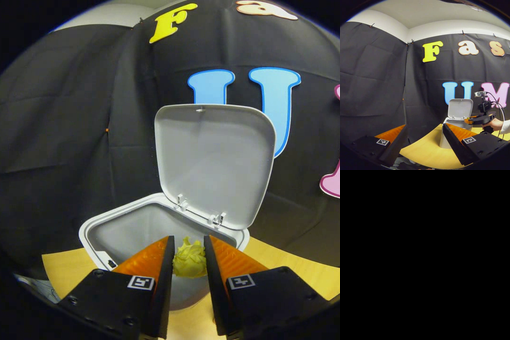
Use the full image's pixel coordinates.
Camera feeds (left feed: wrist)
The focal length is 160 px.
the point at x=190, y=67 depth (cm): 48.1
the point at x=143, y=126 depth estimate (cm): 77.4
real distance the point at x=244, y=275 to the point at x=143, y=126 (cm): 81.4
depth of the point at x=244, y=275 (cm): 5.5
which nearer the point at x=238, y=78 or the point at x=88, y=204: point at x=238, y=78
distance from camera to the point at x=100, y=198 (cm): 67.5
